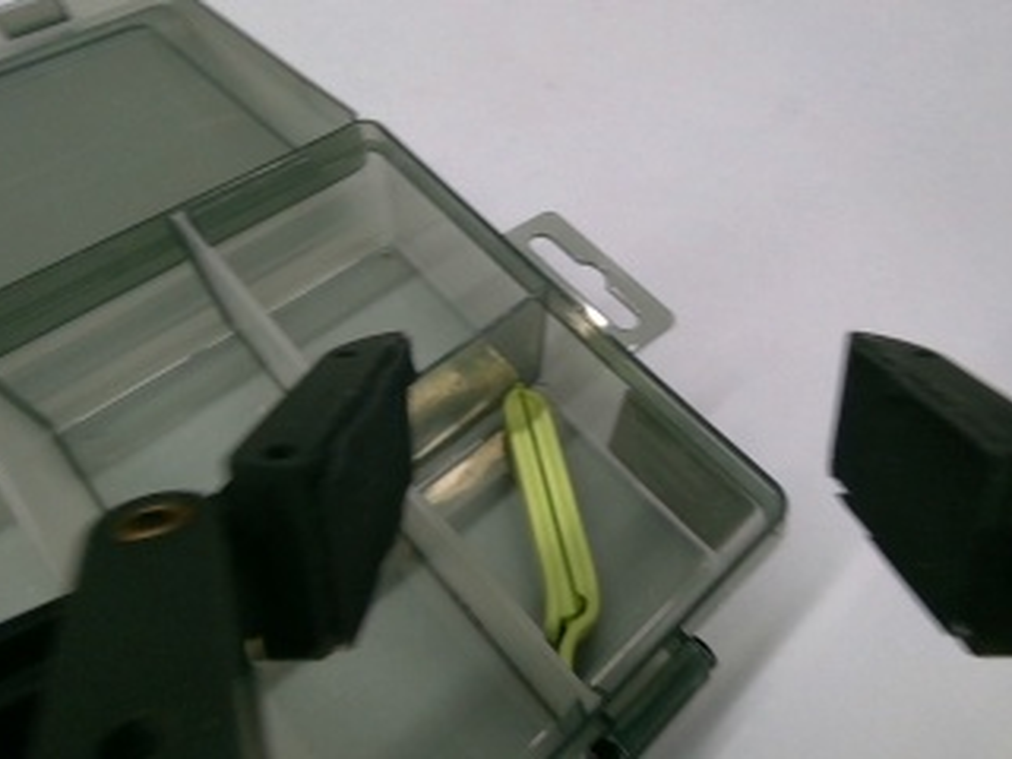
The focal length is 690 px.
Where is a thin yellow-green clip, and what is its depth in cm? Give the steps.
Location: (529, 422)
Edge pixels: (529, 391), (578, 646)
Size in pixels = √((578 − 529)² + (646 − 391)²) = 260 px
True size ≈ 5.7 cm
Depth = focal length × true size / size in pixels = 690 × 5.7 / 260 = 15.1 cm
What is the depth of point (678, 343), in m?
0.186
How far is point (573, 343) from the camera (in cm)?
14.4
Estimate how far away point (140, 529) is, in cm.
6.5
